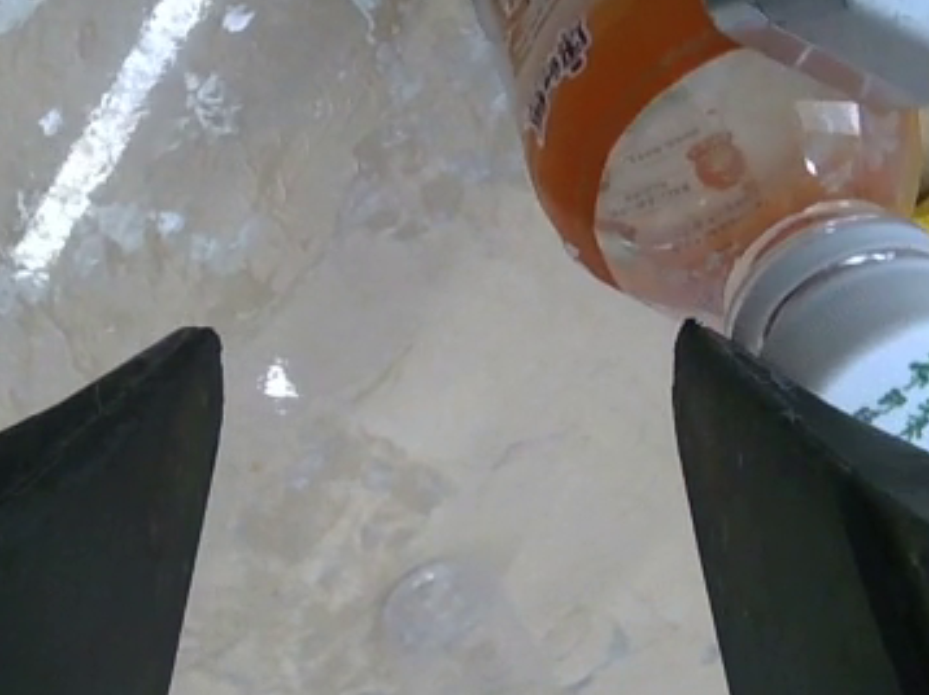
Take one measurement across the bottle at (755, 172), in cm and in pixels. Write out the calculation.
Real span ≈ 4.6 cm
Edge pixels: (610, 285), (851, 99)
Apparent span = √((851 − 610)² + (285 − 99)²) = 304 px
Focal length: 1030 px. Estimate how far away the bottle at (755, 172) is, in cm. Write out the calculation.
Depth = focal length × real span ÷ apparent span = 1030 × 4.6 ÷ 304 = 15.6 cm
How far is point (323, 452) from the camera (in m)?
0.429
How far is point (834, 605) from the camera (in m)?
0.086
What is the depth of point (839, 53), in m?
0.127
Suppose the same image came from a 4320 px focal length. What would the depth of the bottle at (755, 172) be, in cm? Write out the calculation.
Depth = focal length × real span ÷ apparent span = 4320 × 4.6 ÷ 304 = 65.4 cm
